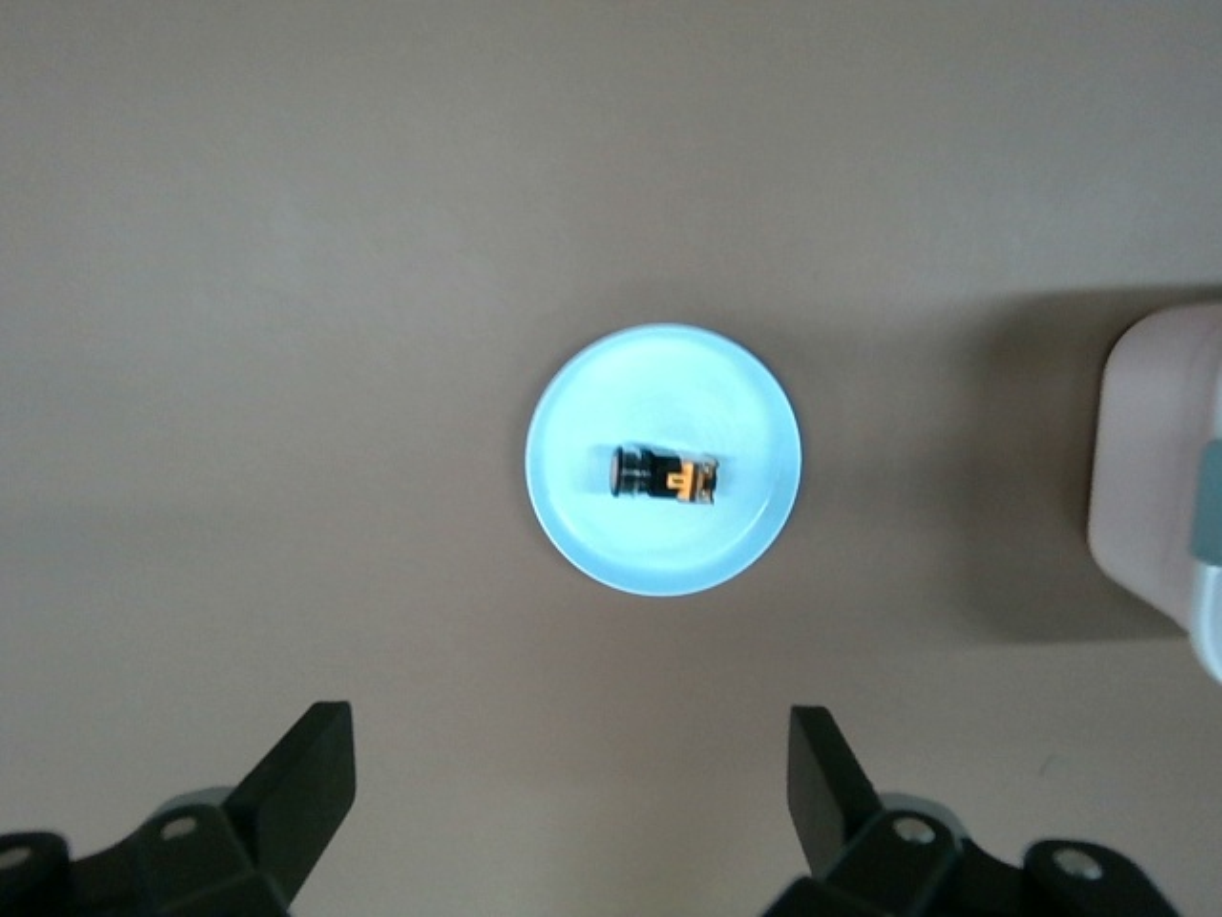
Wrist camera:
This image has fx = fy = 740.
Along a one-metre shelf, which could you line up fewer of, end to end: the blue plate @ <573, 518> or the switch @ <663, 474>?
The blue plate.
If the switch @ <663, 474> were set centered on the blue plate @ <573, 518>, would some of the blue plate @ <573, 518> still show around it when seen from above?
Yes.
